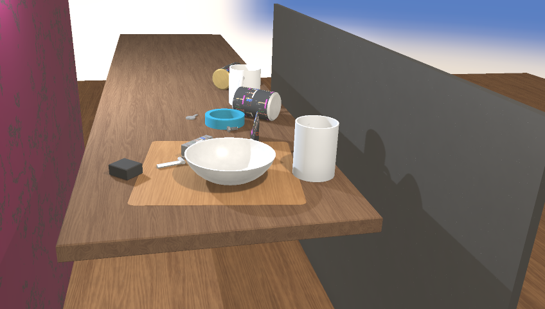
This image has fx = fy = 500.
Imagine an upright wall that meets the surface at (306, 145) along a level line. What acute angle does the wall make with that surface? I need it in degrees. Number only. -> 0
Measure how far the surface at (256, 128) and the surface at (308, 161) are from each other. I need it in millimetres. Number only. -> 217
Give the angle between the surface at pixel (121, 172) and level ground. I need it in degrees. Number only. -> 89
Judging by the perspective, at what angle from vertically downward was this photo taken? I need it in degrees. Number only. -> 68
